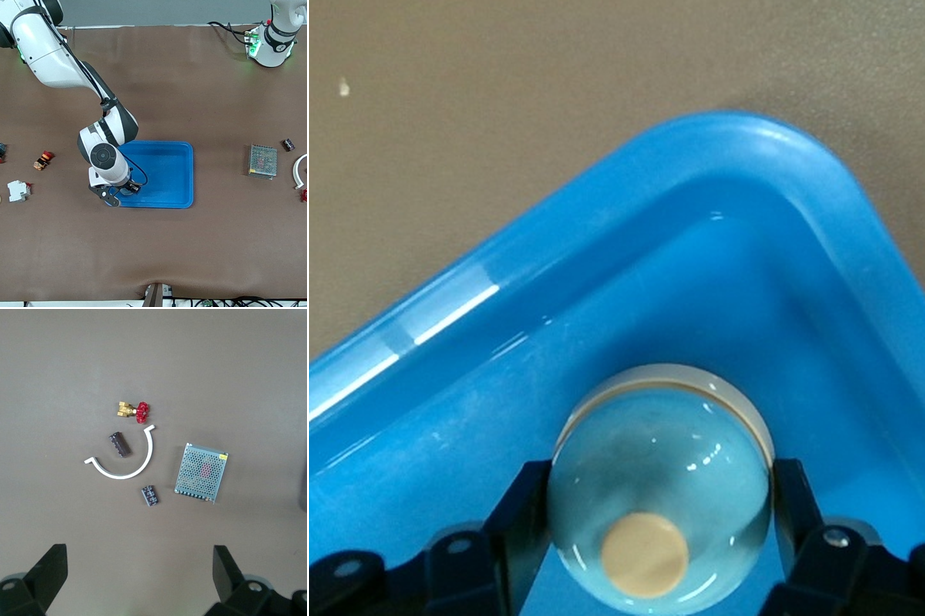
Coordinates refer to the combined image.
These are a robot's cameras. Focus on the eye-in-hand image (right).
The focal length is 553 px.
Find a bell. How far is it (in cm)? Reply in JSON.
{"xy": [659, 494], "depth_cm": 12.5}
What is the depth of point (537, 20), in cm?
14.8
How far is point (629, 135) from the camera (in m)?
0.151
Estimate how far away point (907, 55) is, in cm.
14.5
